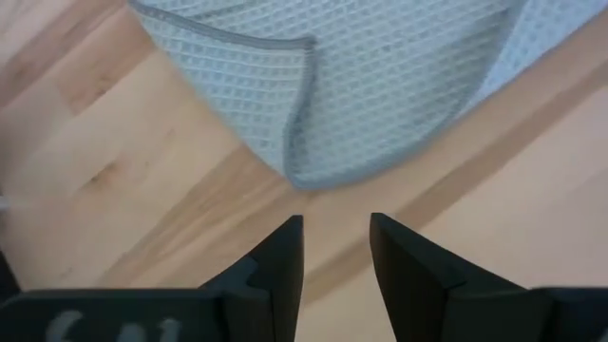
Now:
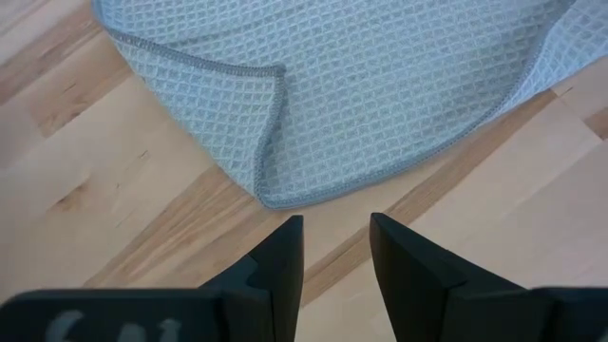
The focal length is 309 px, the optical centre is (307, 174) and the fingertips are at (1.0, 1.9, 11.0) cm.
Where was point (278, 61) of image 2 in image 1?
[308, 32]
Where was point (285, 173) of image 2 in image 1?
[316, 152]
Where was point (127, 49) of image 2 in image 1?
[151, 23]
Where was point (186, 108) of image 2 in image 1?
[212, 85]
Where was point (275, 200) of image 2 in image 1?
[306, 180]
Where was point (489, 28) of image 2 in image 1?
out of view
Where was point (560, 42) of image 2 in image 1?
out of view
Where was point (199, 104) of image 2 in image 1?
[226, 81]
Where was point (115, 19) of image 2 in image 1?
out of view
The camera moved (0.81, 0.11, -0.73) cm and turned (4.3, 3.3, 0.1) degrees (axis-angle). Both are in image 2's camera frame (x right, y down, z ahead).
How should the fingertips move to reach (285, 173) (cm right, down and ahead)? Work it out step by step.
Same point in image 1: (316, 152)
Lens distortion: small
Corrected for the turn = (316, 152) rotated by (-4.3, -3.3, -0.1) degrees = (298, 175)
Disparity in x = 298 - 285 = 13 px
Pixels from centre = 298 - 307 = -9 px
Depth = (focal length * move right - pixels from centre * move ahead) / disparity = (309 * 0.81 - (-9) * (-0.73)) / 13 = (250.29 - 6.57) / 13 = 243.72 / 13 = 18.7 cm
Right of the camera = (x - centre x) * depth / focal length = (285 - 307) * 18.7 / 309 = -1.3 cm
Down from the camera = (y - centre y) * depth / focal length = (173 - 174) * 18.7 / 309 = -0.1 cm
From the fingertips = (right, down, depth) - fingertips = (-1.3, -0.1, 18.7) - (1.0, 1.9, 11.0) = (-2.3, -2.0, 7.7) cm
Would closing now pinch that exact spot? no
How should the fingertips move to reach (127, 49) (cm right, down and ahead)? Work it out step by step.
Same point in image 1: (151, 23)
Lens distortion: small
Corrected for the turn = (151, 23) rotated by (-4.3, -3.3, -0.1) degrees = (133, 47)
Disparity in x = 133 - 127 = 6 px, too small to triangulate
Depth by eye: about 19.6 cm
Right of the camera = (x - centre x) * depth / focal length = (127 - 307) * 19.6 / 309 = -11.4 cm
Down from the camera = (y - centre y) * depth / focal length = (49 - 174) * 19.6 / 309 = -7.9 cm
From the fingertips = (right, down, depth) - fingertips = (-11.4, -7.9, 19.6) - (1.0, 1.9, 11.0) = (-12.4, -9.8, 8.6) cm
Would closing now pinch that exact spot? no
